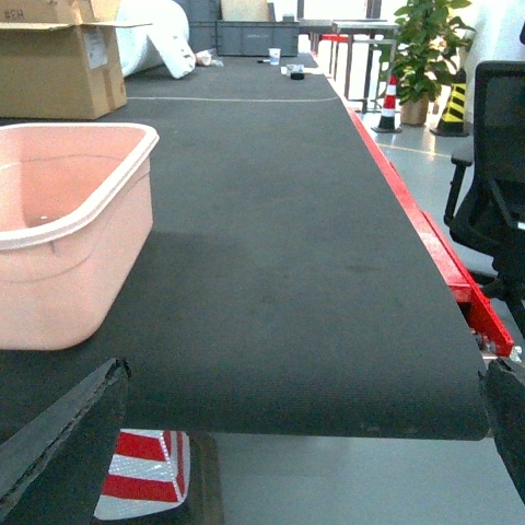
Input: How far off is the box located at (16,252) from the hand's fingertips (cm)? Return JSON.
Output: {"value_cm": 31.8}
